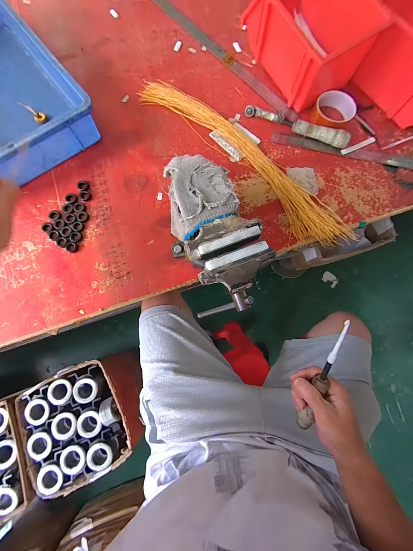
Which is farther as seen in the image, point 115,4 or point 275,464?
point 115,4

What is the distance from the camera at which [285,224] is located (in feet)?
1.312

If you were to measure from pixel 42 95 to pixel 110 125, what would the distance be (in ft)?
0.542

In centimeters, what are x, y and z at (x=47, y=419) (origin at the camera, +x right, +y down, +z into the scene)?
(-53.5, 48.5, 69.4)

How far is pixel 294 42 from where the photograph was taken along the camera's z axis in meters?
0.382

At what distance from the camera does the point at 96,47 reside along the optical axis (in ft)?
1.585

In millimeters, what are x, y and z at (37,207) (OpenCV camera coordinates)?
(-324, -131, 390)

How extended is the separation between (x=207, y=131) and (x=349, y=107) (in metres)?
0.307

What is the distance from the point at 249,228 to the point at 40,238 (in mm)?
384

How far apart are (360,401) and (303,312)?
2.447 feet

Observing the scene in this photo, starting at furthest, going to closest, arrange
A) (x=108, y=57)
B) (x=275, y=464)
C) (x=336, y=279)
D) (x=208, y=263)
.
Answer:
(x=336, y=279) → (x=108, y=57) → (x=275, y=464) → (x=208, y=263)

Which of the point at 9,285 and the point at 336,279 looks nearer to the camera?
the point at 9,285

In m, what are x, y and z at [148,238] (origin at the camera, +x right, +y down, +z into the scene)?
(-0.109, -0.071, 0.388)

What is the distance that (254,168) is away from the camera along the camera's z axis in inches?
16.77

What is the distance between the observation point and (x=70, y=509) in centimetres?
88.1

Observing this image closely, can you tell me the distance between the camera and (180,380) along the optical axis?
0.419 metres

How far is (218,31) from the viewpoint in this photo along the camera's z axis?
1.665 ft

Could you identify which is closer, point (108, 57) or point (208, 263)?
point (208, 263)

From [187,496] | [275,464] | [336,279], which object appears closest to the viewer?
[187,496]

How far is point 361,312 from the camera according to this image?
1.197 metres

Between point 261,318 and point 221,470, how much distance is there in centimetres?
86.2

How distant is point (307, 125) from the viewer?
1.401 ft

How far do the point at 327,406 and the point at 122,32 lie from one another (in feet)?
2.921
